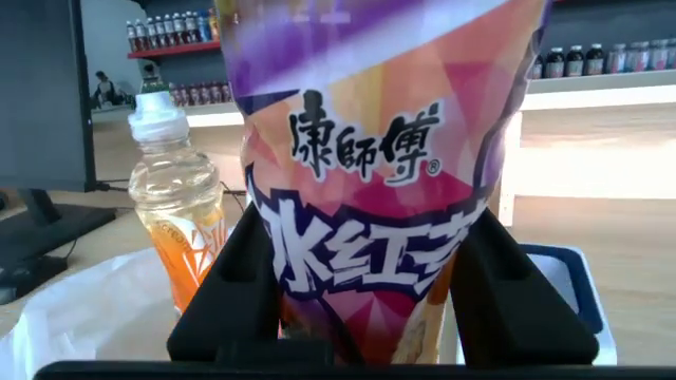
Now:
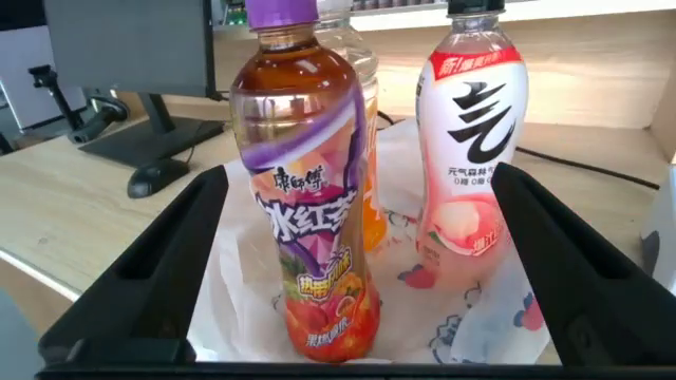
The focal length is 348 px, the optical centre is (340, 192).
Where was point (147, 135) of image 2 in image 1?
[26, 228]
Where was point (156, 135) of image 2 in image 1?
[37, 227]
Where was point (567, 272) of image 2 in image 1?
on the gripper
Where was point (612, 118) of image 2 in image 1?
hidden
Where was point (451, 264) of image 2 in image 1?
hidden
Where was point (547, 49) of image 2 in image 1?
hidden
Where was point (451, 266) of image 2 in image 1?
hidden
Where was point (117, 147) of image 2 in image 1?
out of view
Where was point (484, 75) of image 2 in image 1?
hidden
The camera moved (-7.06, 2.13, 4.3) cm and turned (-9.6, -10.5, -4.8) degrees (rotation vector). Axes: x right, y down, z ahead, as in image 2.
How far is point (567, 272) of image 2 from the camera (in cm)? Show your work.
Same point in image 1: it moves with the camera, so can't triangulate
Depth ≈ 8.4 cm
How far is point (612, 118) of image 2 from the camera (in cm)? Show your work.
Same point in image 1: hidden, so can't triangulate
Depth ≈ 47.3 cm
